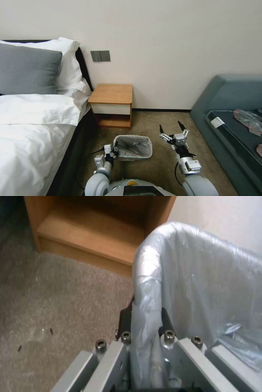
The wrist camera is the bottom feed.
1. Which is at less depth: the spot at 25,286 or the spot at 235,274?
spot at 235,274
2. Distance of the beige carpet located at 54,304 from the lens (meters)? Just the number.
0.408
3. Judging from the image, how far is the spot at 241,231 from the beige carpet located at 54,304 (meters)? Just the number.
1.005
